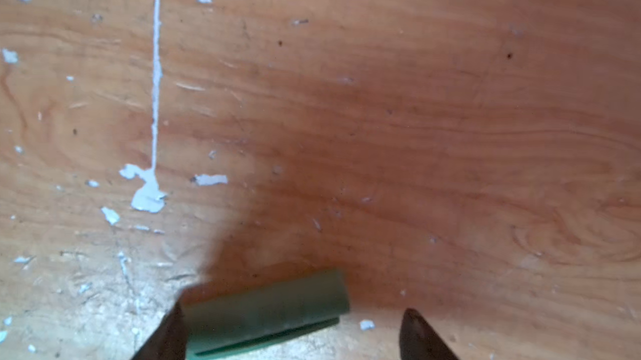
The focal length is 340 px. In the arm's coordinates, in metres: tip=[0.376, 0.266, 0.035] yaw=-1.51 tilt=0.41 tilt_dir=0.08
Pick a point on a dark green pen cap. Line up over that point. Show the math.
Dark green pen cap: at (265, 316)
Going straight down, the gripper lands at: (290, 311)
Error right in the image ≈ -0.008 m
Error up in the image ≈ -0.002 m
Image right, in the arm's axes = (cos(yaw), sin(yaw)) = (cos(-1.51), sin(-1.51)) = (0.061, -0.998)
Image up, in the arm's axes = (-sin(yaw), cos(yaw)) = (0.998, 0.061)
Move = error right * image right + error up * image up = -0.008 * (0.061, -0.998) + (-0.002) * (0.998, 0.061) = (-0.002, 0.008) m
New position = tip + move = (0.376, 0.266) + (-0.002, 0.008) = (0.374, 0.274) m
Distance to move = sqrt((-0.002)^2 + 0.008^2) = 0.008 m
Already lined up (within 0.02 m)? 0.008 < 0.02, so yes
